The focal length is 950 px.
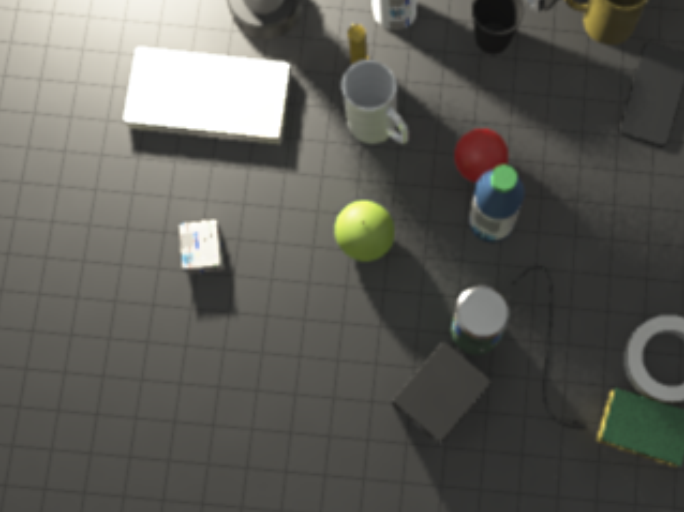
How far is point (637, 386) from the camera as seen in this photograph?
120.3 cm

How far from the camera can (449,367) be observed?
1.181 metres

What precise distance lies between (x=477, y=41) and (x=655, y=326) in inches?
18.44

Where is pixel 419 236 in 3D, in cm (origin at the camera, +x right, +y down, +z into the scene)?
(10.5, -2.6, 129.3)

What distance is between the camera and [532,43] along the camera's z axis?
4.452ft

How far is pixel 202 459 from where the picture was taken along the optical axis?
1.234 metres

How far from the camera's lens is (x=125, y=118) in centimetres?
133.8

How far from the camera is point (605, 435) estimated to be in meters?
1.177

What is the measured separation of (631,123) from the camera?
1.307 meters

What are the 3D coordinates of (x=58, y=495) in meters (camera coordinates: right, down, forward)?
(-0.358, 0.306, 1.235)

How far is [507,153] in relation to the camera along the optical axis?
126.2 centimetres

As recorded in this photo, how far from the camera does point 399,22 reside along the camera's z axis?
135.0cm

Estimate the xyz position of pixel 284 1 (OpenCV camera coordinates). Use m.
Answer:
(-0.077, -0.350, 1.359)
